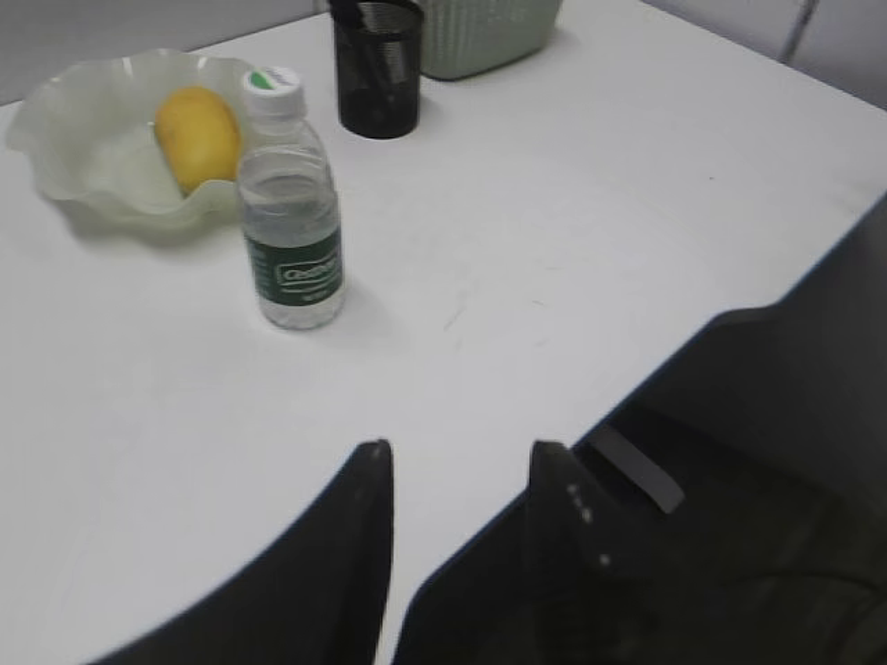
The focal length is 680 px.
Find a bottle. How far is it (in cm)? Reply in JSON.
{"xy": [284, 179], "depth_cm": 37.6}
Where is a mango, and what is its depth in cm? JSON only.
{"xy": [196, 123], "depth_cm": 52.4}
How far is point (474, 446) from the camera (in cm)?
40.4
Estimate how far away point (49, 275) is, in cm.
47.1
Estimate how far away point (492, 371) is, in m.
0.445
